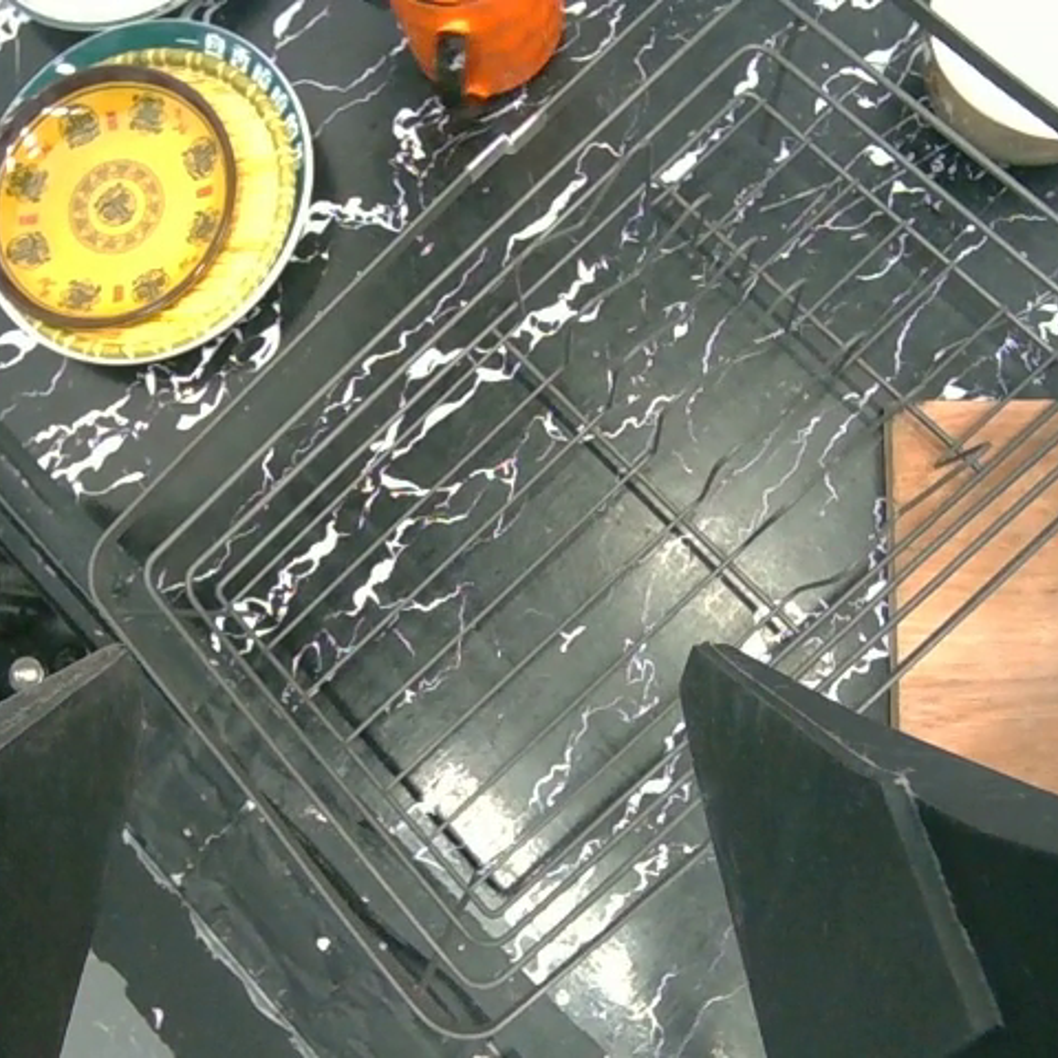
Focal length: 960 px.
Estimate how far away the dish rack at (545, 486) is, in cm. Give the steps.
Real size ~ 33.3 cm
Edges: (426, 214), (890, 695)
Size in pixels = sqrt((890 - 426)**2 + (695 - 214)**2) = 668 px
Depth = focal length * real size / size in pixels = 960 * 33.3 / 668 = 47.9 cm
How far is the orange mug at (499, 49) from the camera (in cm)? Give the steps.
Real size ~ 7.7 cm
Edges: (411, 49), (556, 49)
Size in pixels = 556 - 411 = 145 px
Depth = focal length * real size / size in pixels = 960 * 7.7 / 145 = 51.0 cm
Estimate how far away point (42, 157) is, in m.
0.533
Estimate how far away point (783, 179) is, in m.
0.480
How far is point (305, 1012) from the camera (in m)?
0.471
